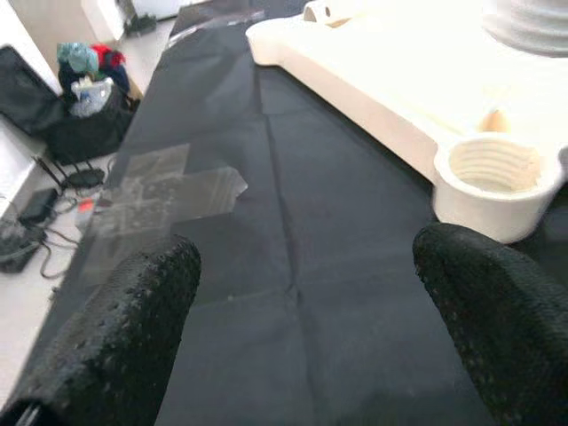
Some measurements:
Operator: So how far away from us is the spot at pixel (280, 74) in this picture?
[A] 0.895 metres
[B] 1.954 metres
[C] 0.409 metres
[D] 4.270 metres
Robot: C
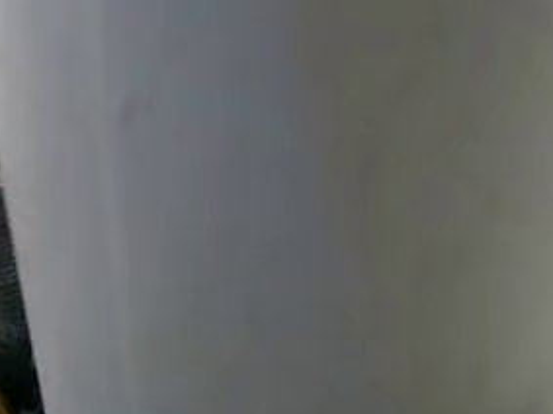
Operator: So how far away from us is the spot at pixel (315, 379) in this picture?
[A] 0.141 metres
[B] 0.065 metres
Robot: B
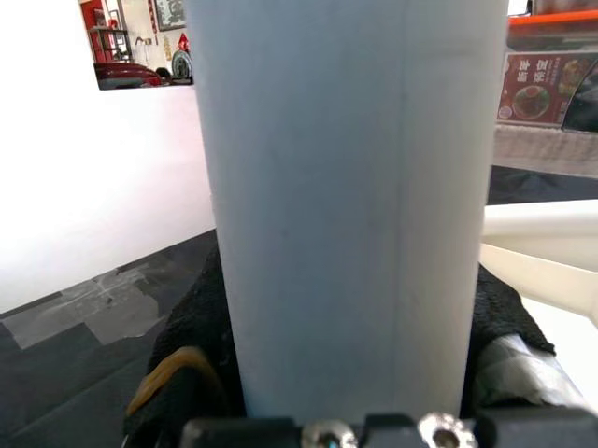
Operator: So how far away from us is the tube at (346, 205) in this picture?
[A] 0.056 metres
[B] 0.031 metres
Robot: A
